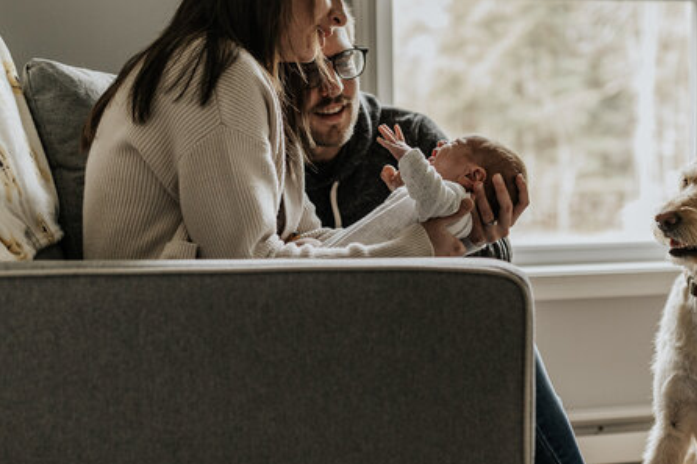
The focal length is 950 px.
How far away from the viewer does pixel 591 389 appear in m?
2.41

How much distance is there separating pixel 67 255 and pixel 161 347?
1.77ft

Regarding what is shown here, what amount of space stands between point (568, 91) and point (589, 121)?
10 centimetres

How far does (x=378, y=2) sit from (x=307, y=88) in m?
0.65

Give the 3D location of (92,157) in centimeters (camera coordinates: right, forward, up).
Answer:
(-34, 130, 10)

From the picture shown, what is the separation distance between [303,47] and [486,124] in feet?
3.72

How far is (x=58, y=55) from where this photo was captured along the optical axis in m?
2.17

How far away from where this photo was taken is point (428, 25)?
2.42 m

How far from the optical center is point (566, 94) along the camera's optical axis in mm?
2498

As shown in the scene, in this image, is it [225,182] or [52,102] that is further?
[52,102]

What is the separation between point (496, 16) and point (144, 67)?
1374 mm

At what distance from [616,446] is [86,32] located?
1.61 metres

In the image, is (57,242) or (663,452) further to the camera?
(663,452)

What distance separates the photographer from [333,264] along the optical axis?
101 centimetres

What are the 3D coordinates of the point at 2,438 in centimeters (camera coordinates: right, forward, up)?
(-35, 99, -21)

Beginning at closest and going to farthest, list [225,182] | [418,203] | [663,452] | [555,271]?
[225,182] → [418,203] → [663,452] → [555,271]

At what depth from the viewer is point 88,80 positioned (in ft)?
5.58

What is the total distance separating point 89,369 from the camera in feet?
3.26

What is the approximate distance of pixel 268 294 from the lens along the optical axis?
1.00 metres

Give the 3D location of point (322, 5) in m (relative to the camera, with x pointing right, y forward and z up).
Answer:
(-0.04, 1.40, 0.33)

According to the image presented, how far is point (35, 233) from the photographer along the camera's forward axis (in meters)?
1.30

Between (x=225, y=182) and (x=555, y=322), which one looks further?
(x=555, y=322)

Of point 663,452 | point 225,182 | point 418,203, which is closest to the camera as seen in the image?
point 225,182
